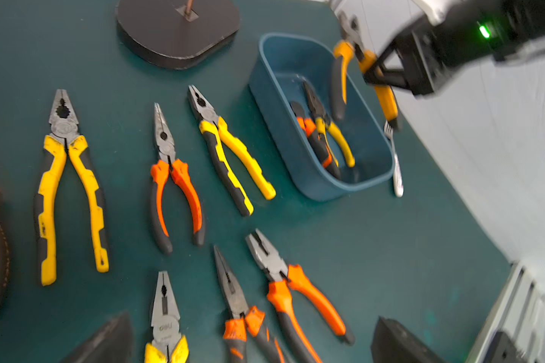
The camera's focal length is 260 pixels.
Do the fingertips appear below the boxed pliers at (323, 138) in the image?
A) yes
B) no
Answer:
A)
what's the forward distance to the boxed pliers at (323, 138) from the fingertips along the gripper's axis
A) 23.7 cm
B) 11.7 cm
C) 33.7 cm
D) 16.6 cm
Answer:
C)
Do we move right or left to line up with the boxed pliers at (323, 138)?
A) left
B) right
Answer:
B)
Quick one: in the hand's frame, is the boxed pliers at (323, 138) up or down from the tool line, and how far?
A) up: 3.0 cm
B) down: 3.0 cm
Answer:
B)
